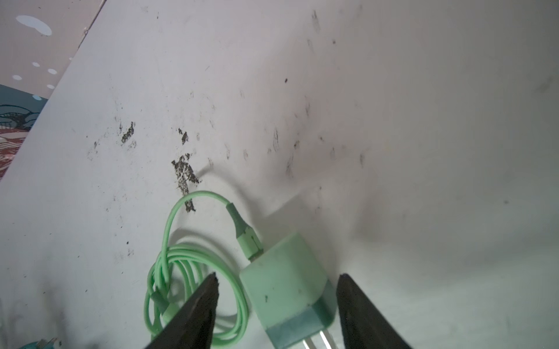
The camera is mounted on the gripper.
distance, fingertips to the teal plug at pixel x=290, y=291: 0.011 m
